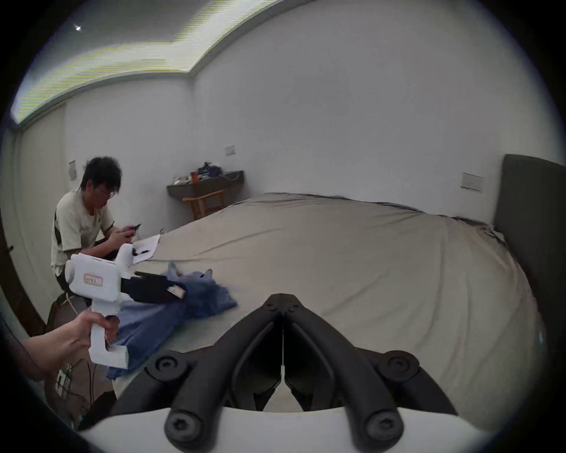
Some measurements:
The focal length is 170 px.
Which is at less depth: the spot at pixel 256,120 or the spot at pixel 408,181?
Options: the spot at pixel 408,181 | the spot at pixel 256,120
the spot at pixel 408,181

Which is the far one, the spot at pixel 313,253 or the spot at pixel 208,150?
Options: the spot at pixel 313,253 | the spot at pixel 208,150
the spot at pixel 208,150

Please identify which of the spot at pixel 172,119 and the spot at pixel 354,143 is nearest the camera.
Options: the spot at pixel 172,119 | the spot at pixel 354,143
the spot at pixel 354,143

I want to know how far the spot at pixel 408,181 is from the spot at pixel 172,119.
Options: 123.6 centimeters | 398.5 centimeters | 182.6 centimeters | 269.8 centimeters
269.8 centimeters

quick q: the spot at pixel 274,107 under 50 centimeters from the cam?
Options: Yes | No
No

